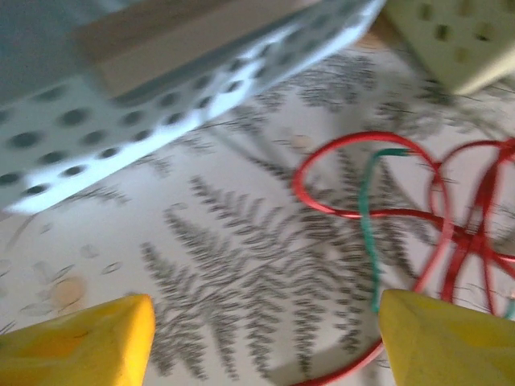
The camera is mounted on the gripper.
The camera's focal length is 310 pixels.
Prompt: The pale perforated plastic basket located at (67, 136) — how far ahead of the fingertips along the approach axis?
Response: ~0.03 meters

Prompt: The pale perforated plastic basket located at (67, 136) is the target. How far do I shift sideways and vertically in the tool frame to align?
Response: 0.06 meters to the left, 0.04 meters up

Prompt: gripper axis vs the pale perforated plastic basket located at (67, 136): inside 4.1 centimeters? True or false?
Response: False

